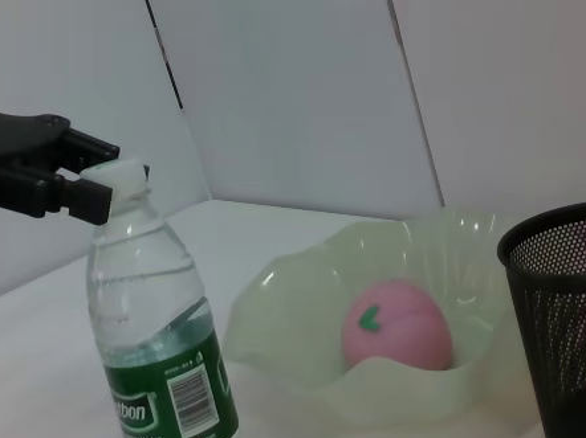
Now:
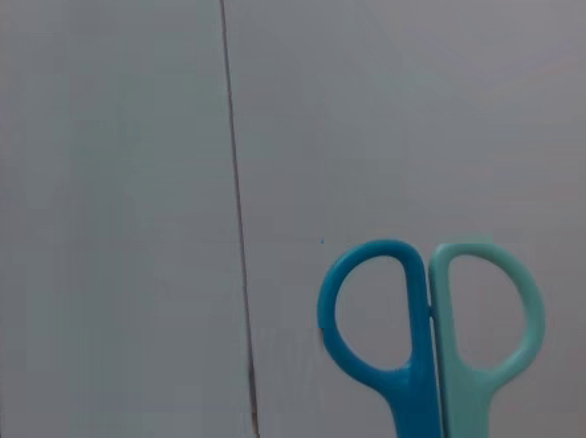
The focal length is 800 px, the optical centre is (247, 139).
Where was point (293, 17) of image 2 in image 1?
out of view
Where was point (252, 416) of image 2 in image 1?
[396, 31]
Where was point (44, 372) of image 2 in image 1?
[211, 55]
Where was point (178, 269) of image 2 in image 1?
out of view
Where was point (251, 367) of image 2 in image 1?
out of view
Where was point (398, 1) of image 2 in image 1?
out of view
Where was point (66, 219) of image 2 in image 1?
out of view
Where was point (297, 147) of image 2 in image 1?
out of view
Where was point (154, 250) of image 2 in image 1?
out of view
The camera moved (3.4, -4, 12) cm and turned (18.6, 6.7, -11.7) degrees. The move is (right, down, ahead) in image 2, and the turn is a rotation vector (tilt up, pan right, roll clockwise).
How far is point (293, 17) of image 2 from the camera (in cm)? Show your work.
Same point in image 1: out of view, so can't triangulate
Estimated depth ≈ 50.4 cm
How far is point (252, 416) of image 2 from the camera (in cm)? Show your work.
Same point in image 1: (396, 31)
Lens distortion: small
Corrected for the turn = (396, 31) rotated by (-18.6, -6.7, 11.7) degrees = (294, 315)
Disparity in y = 315 - 416 = -101 px
Pixels from centre = 315 - 139 = 176 px
Depth = (focal length * move down - pixels from centre * move ahead) / disparity = (800 * (-4) - 176 * 12) / (-101) = (-3200 - 2112) / (-101) = -5312 / (-101) = 52.6 cm
